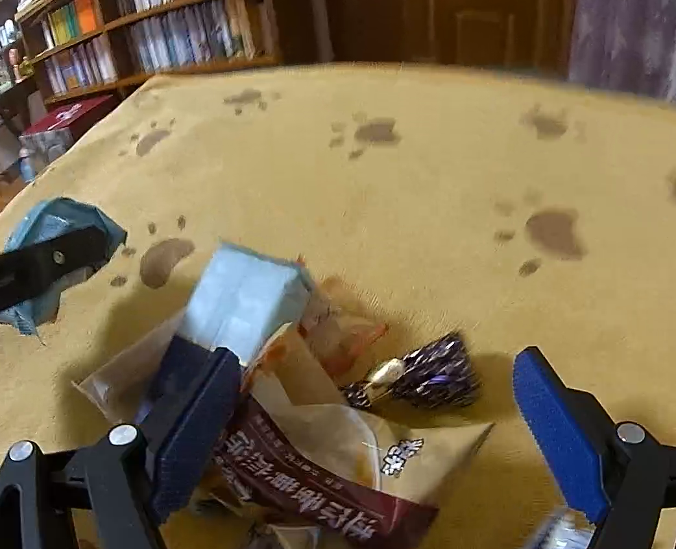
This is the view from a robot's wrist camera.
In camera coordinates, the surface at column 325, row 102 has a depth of 14.3 inches.
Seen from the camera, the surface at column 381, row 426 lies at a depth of 4.5 inches.
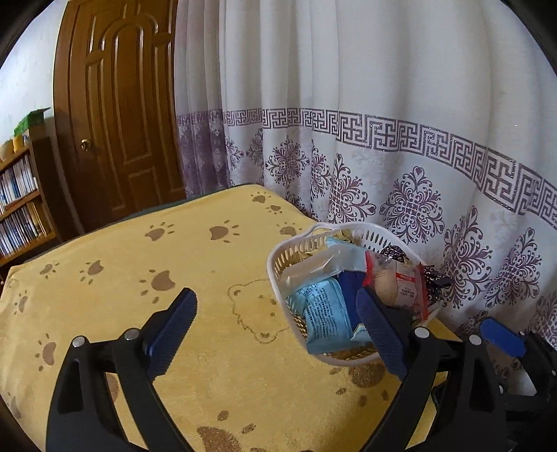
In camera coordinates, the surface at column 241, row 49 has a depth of 18.1 inches.
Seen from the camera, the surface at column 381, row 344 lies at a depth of 3.0 inches.
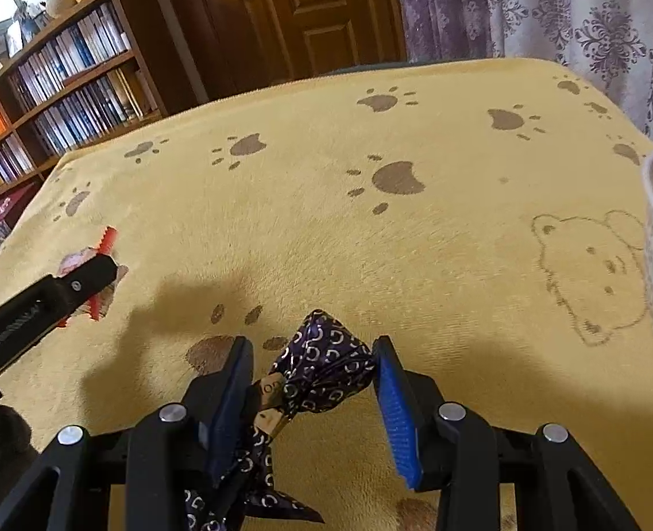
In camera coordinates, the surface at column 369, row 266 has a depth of 8.3 inches.
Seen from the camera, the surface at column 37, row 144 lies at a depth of 45.3 inches.
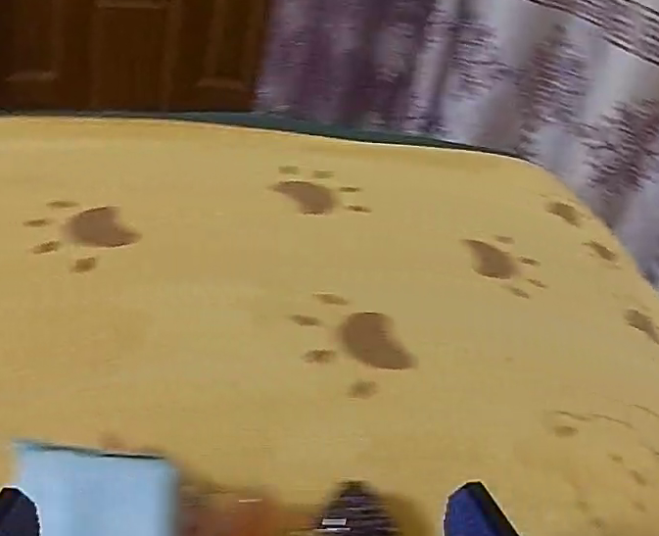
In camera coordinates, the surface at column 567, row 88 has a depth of 27.0 inches.
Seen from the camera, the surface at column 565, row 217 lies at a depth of 19.6 inches.
